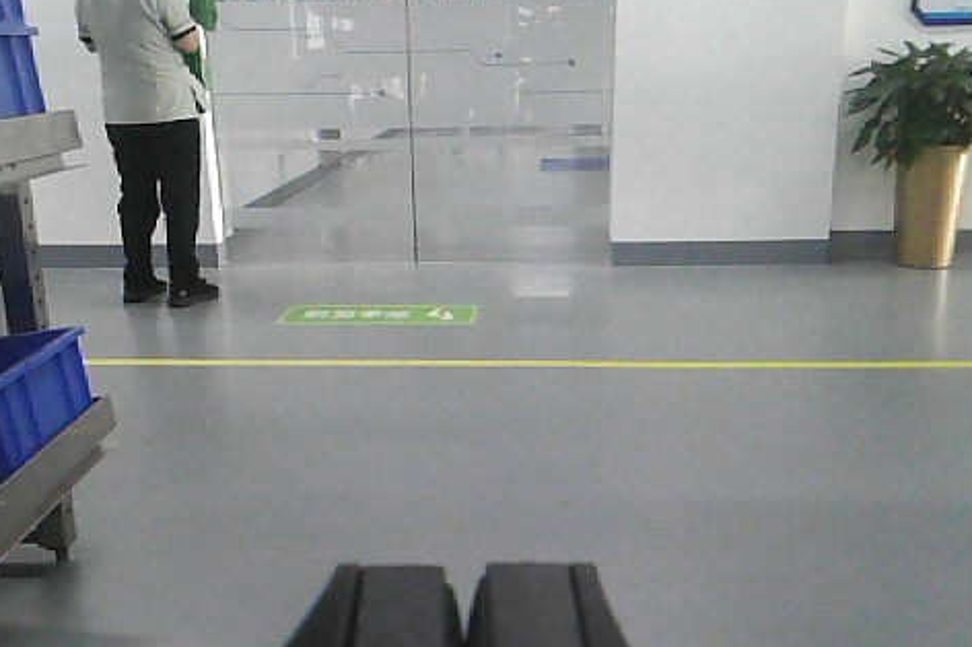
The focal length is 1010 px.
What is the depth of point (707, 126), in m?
4.30
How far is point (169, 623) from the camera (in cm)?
182.8
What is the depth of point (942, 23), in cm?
428.7
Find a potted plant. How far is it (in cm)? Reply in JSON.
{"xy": [933, 101], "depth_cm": 403.5}
